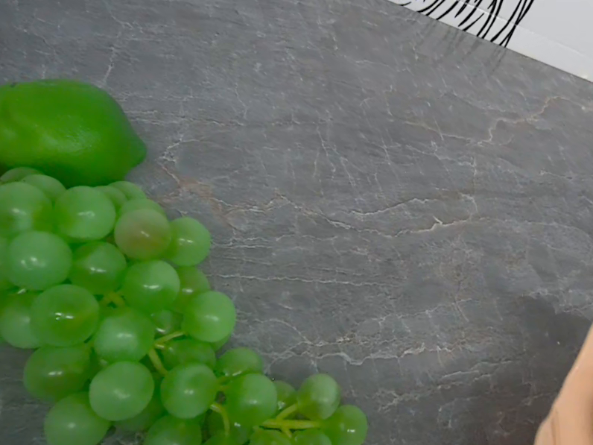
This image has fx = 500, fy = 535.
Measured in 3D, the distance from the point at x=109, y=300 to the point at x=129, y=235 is twenty-three millimetres.
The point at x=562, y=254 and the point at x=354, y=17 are two hundred seventy millimetres apart.
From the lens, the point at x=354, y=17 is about four hundred fifty-nine millimetres away.
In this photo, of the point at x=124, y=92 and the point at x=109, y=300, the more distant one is the point at x=124, y=92.
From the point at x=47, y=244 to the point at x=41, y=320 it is twenty-four millimetres.
